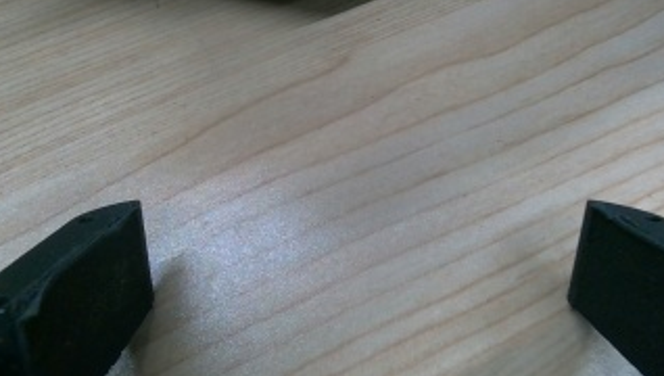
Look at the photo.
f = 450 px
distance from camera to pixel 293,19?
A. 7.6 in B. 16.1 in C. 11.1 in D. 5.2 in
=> D
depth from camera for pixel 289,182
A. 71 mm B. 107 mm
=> B
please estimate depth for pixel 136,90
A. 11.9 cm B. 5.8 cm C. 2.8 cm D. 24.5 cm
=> A
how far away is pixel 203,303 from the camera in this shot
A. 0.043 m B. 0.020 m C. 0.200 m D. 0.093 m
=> D
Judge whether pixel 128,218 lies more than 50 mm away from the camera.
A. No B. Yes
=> B
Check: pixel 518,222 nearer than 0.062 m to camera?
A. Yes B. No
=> B
